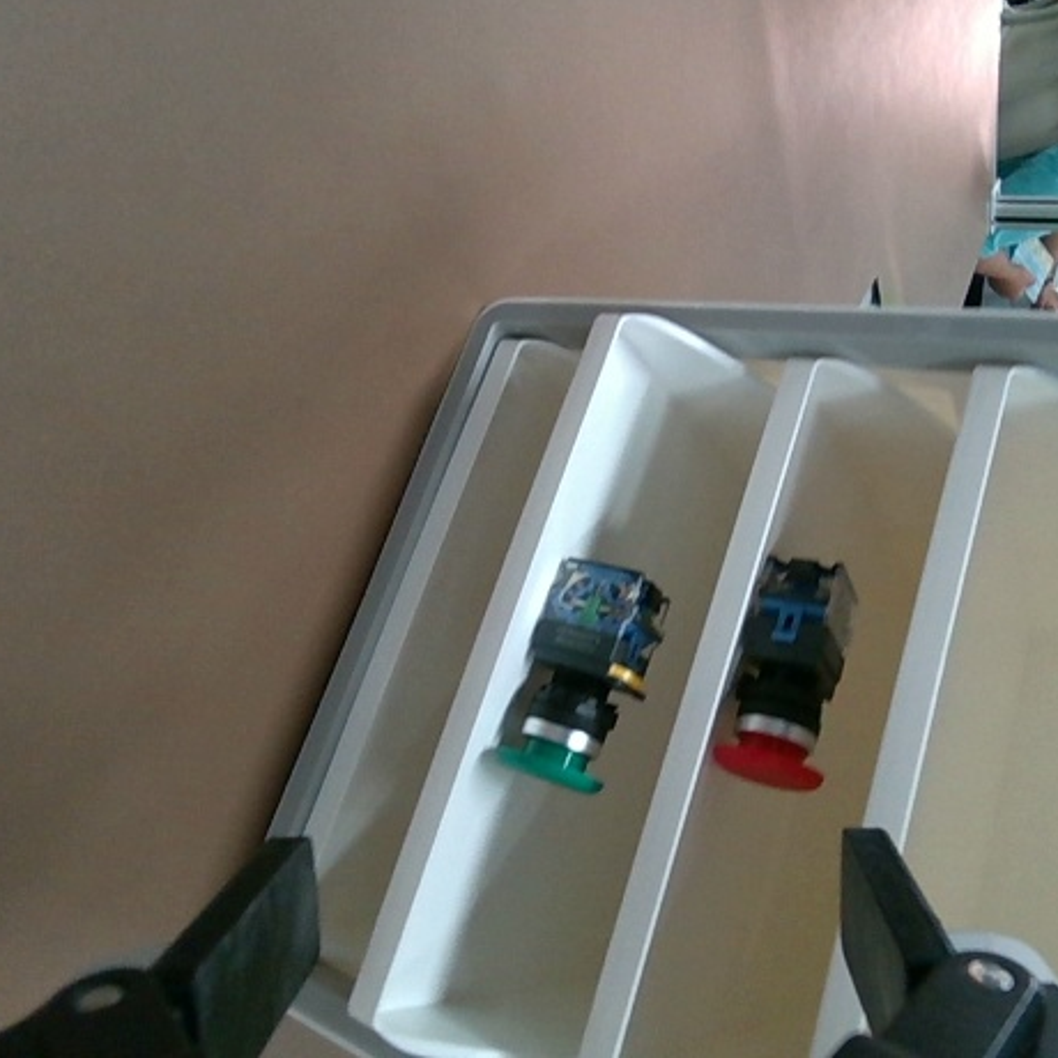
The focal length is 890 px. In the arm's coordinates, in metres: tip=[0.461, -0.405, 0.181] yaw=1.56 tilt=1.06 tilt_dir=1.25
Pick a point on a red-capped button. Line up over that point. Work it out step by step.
Red-capped button: pixel (780, 677)
Where the gripper would land: (40, 628)
Offset right in the picture ≈ 0.147 m
Offset up in the picture ≈ -0.044 m
Picture right, in the arm's axes = (cos(yaw), sin(yaw)) = (cos(1.56), sin(1.56)) = (0.011, 1.000)
Picture up, in the arm's axes = (-sin(yaw), cos(yaw)) = (-1.000, 0.011)
Move = offset right × picture right + offset up × picture up = 0.147 × (0.011, 1.000) + (-0.044) × (-1.000, 0.011) = (0.046, 0.147) m
Goal = tip + move = (0.461, -0.405) + (0.046, 0.147) = (0.507, -0.258) m
Distance to move = √(0.046² + 0.147²) = 0.154 m
Already lined up (within 0.02 m)? 0.154 ≥ 0.02, so no
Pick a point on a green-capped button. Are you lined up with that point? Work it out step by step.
Green-capped button: pixel (578, 686)
Where the gripper would land: (40, 628)
Offset right in the picture ≈ 0.113 m
Offset up in the picture ≈ -0.048 m
Picture right, in the arm's axes = (cos(yaw), sin(yaw)) = (cos(1.56), sin(1.56)) = (0.011, 1.000)
Picture up, in the arm's axes = (-sin(yaw), cos(yaw)) = (-1.000, 0.011)
Move = offset right × picture right + offset up × picture up = 0.113 × (0.011, 1.000) + (-0.048) × (-1.000, 0.011) = (0.049, 0.112) m
Goal = tip + move = (0.461, -0.405) + (0.049, 0.112) = (0.510, -0.293) m
Distance to move = √(0.049² + 0.112²) = 0.122 m
Lined up (within 0.02 m)? 0.122 ≥ 0.02, so no
